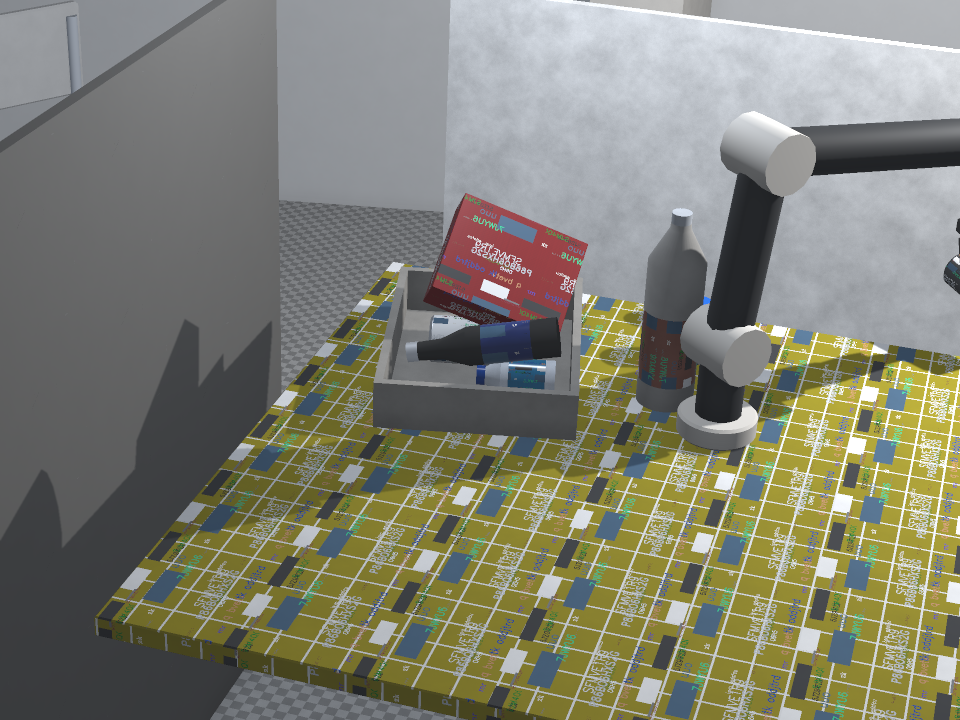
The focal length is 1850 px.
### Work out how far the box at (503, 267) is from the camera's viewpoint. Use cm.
284

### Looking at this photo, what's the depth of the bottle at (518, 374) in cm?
278

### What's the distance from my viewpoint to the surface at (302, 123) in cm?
537

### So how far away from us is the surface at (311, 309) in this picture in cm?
486

